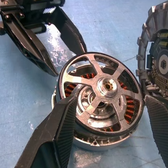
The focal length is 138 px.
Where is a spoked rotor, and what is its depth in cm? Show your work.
Location: (101, 101)
Edge pixels: (84, 53), (117, 144)
Apparent size = √((117 - 84)² + (144 - 53)²) = 97 px
Actual size ≈ 9.1 cm
Distance = focal length · actual size / apparent size = 138 · 9.1 / 97 = 12.9 cm
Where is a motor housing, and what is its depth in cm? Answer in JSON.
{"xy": [90, 142], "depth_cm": 11.6}
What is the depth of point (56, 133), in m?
0.062
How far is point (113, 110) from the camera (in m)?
0.129
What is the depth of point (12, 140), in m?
0.137
